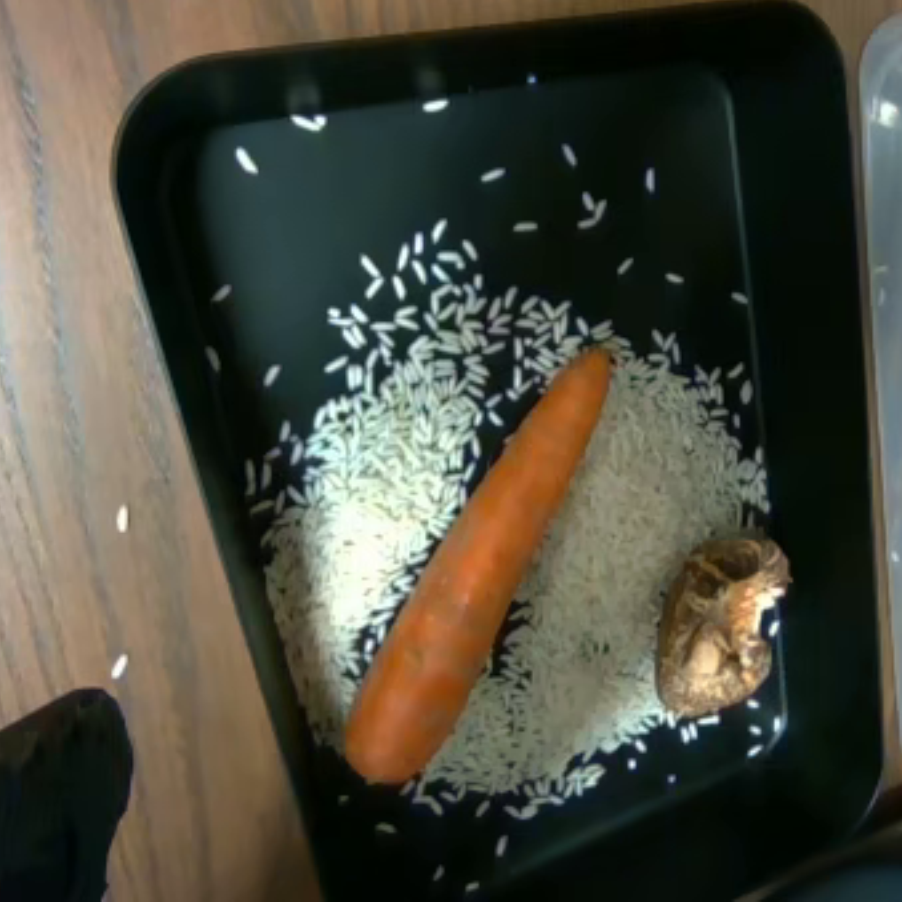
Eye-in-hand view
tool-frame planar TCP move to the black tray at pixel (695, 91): Right: 0.047 meters, then up: 0.048 meters.
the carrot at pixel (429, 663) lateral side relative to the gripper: Left.
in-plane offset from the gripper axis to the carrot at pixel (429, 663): Left: 0.029 meters, then down: 0.088 meters.
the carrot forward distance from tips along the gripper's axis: 0.110 meters.
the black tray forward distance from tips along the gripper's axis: 0.205 meters.
